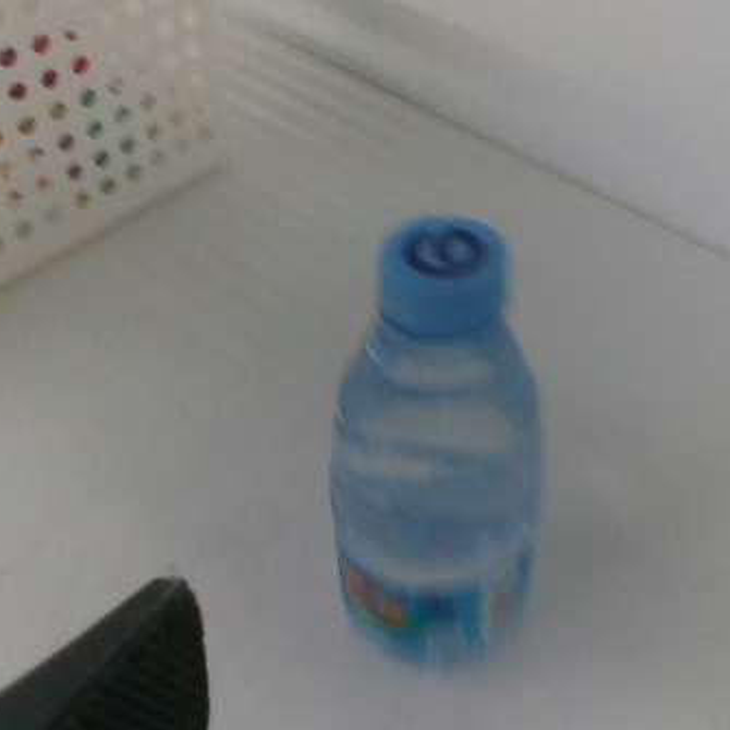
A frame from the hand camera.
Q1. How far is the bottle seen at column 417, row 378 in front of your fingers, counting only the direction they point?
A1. 13.1 centimetres

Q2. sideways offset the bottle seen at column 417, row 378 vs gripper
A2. 1.6 centimetres left

